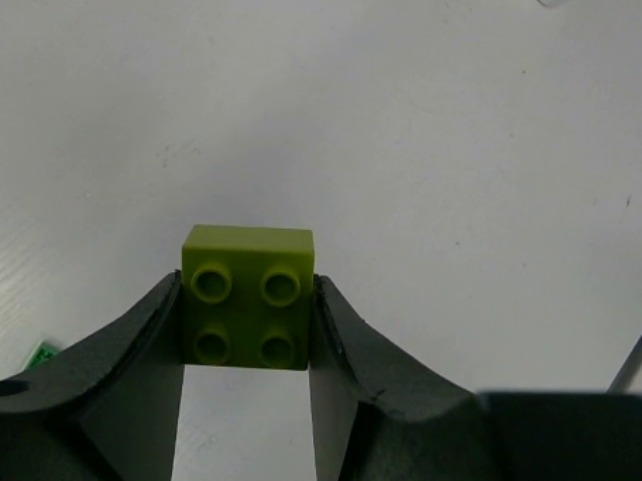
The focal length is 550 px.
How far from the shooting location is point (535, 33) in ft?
1.579

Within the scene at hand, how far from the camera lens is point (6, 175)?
29.7 cm

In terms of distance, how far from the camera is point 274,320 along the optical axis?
13.4 centimetres

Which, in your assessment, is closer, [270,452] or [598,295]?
[270,452]

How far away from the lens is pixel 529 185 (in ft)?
1.537

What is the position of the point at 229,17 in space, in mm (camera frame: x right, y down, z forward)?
(-62, -150, 361)

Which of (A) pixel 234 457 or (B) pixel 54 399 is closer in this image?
(B) pixel 54 399

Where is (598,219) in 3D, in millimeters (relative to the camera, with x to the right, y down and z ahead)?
(241, -19, 501)

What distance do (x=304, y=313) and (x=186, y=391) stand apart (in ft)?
0.757

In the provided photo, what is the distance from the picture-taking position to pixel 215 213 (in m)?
0.351

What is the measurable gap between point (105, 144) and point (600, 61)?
17.32 inches

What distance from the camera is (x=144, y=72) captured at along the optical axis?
1.098 feet

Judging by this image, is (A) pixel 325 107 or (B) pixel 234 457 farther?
(A) pixel 325 107

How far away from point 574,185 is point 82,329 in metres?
0.410

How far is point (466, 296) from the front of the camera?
0.434 meters

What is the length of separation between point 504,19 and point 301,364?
0.424 m

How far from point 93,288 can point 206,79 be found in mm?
151

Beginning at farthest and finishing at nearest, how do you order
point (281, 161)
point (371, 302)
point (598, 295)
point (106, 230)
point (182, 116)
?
point (598, 295)
point (371, 302)
point (281, 161)
point (182, 116)
point (106, 230)

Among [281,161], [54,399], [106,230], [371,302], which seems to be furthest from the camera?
[371,302]

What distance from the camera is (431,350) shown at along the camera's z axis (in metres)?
0.418

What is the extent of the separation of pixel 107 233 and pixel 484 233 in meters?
0.284

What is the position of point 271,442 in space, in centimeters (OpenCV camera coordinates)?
(-3.3, 13.0, 36.0)

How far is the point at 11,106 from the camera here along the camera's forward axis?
30.0 cm
